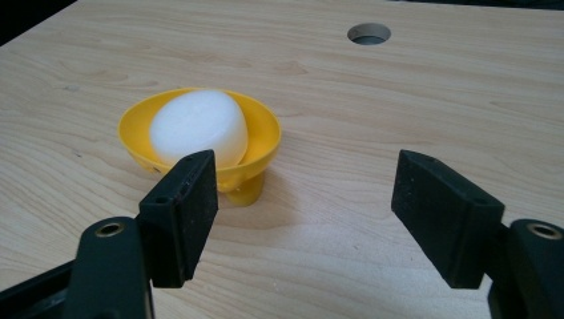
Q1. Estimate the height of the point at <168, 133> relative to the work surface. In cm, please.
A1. 6.5 cm

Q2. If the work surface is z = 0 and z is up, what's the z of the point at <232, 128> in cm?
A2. 6.0 cm

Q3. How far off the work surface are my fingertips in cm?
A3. 9.8 cm

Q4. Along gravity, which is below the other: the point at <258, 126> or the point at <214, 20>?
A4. The point at <214, 20>

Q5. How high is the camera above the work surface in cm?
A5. 19.1 cm

